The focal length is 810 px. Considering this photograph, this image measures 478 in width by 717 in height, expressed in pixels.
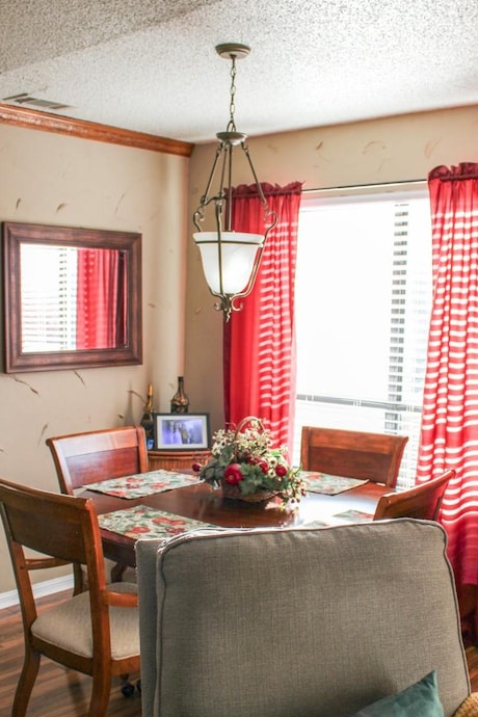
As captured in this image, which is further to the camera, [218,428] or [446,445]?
[218,428]

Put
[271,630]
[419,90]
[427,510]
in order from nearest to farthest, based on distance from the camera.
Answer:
[271,630] < [427,510] < [419,90]

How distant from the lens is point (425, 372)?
12.6 feet

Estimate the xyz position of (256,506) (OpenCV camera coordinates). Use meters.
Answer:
(0.06, 0.54, 2.96)

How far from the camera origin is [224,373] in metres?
4.64

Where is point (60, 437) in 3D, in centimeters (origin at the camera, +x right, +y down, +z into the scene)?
(-73, 33, 335)

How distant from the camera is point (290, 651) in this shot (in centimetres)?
156

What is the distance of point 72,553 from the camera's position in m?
2.52

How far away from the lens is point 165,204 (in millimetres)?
4817

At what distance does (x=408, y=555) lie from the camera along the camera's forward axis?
171 centimetres

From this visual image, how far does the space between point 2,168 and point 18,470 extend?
148cm

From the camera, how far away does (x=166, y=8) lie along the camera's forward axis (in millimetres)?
2516

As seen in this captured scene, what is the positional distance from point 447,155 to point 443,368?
990 millimetres

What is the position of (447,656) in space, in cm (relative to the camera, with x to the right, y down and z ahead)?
(44, 63, 166)

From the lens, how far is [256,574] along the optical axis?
1.60 meters

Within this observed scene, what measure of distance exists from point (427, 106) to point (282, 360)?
57.3 inches

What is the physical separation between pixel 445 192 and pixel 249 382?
58.6 inches

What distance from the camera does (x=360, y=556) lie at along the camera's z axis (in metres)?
1.68

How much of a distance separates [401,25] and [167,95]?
1353mm

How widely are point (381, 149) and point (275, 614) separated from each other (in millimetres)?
2957

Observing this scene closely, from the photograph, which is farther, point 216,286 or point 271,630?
point 216,286

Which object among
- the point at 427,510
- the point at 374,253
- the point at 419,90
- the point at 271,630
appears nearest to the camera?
the point at 271,630

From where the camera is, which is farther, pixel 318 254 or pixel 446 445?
pixel 318 254
